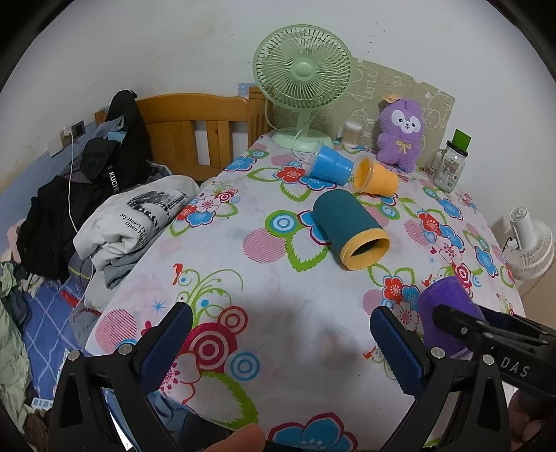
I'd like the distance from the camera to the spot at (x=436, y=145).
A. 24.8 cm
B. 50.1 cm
B

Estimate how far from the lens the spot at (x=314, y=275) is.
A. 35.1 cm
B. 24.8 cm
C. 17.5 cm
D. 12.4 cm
B

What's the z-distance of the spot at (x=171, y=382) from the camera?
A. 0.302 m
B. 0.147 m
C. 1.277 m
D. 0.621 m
B

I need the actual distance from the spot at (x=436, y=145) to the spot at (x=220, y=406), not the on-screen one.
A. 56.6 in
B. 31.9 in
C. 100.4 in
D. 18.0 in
B

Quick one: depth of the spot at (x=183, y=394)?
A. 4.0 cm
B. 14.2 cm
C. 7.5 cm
B

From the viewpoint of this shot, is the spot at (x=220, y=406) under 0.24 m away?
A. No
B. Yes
B

